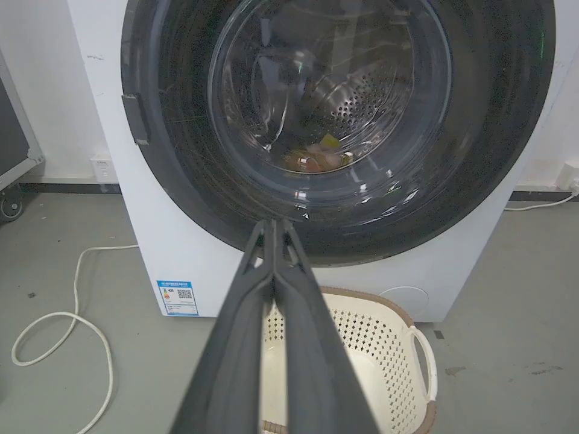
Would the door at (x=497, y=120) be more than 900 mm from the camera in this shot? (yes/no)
No.

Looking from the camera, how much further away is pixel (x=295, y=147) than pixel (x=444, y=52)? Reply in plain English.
The range offset of pixel (x=295, y=147) beyond pixel (x=444, y=52) is 100 mm.

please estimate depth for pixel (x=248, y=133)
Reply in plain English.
The distance from the camera to pixel (x=248, y=133) is 439 mm.

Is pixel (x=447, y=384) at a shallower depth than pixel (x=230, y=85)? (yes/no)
No.

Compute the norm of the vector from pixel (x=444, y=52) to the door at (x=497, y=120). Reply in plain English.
Pixel (x=444, y=52) and the door at (x=497, y=120) are 107 mm apart.

